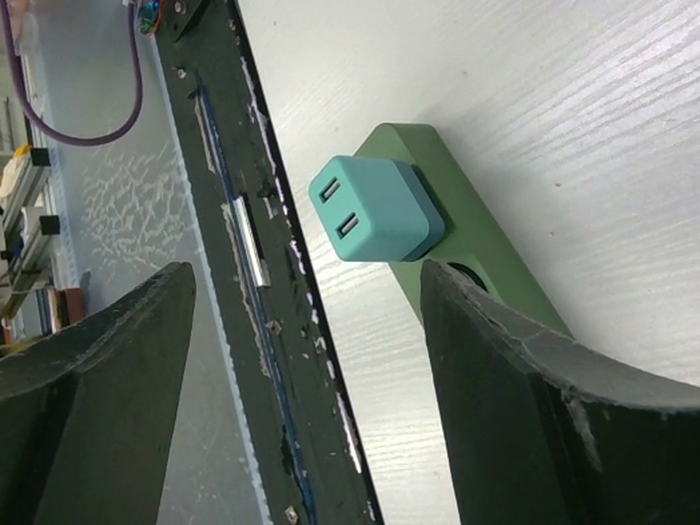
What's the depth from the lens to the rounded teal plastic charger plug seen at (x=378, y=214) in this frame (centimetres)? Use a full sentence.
The camera sees the rounded teal plastic charger plug seen at (x=378, y=214) at a depth of 22.4 cm.
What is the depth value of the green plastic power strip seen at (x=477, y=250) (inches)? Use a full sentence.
The green plastic power strip seen at (x=477, y=250) appears at a camera distance of 9.5 in.
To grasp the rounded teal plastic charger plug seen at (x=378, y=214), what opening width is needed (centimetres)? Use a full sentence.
Side to side, the width of the rounded teal plastic charger plug seen at (x=378, y=214) is about 5.1 cm.
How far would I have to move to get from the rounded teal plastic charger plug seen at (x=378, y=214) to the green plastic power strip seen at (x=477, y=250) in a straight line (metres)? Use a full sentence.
distance from the rounded teal plastic charger plug seen at (x=378, y=214) to the green plastic power strip seen at (x=477, y=250) is roughly 0.050 m
